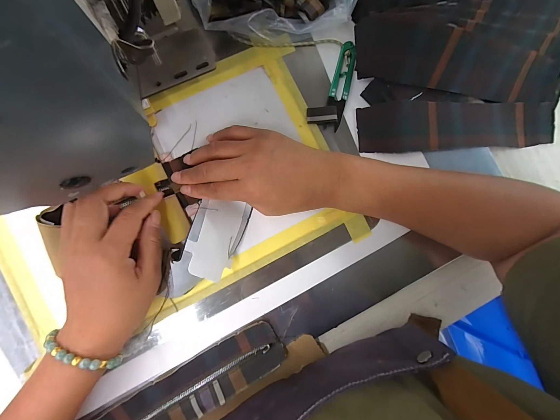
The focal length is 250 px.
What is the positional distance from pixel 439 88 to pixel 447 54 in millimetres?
35

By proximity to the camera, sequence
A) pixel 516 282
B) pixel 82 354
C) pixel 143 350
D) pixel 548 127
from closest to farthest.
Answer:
pixel 82 354 < pixel 516 282 < pixel 143 350 < pixel 548 127

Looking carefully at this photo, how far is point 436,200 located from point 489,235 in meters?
0.06

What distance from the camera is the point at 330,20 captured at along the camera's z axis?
276mm

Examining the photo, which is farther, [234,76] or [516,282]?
[234,76]

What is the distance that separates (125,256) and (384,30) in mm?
334

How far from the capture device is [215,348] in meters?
0.26

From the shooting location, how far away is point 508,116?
1.059 ft

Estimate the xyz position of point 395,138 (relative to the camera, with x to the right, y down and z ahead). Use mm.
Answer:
(138, -84, 295)

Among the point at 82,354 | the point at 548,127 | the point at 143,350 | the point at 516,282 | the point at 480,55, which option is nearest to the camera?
the point at 82,354

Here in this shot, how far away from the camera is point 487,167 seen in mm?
304

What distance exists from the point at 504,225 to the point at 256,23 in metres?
0.32

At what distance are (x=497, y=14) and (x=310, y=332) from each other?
39.2 cm

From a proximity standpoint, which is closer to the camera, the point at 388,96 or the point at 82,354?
the point at 82,354

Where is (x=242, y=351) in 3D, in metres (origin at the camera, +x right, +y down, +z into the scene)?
(-0.040, 0.150, 0.262)

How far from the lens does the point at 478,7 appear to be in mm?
254

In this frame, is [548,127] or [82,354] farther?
[548,127]

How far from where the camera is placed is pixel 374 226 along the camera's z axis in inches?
11.30

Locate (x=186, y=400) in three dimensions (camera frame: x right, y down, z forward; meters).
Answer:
(-0.095, 0.193, 0.252)

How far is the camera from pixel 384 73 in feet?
0.91

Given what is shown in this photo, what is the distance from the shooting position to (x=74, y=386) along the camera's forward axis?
0.20 m

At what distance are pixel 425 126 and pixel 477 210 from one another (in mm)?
119

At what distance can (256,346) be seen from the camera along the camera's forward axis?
0.26m
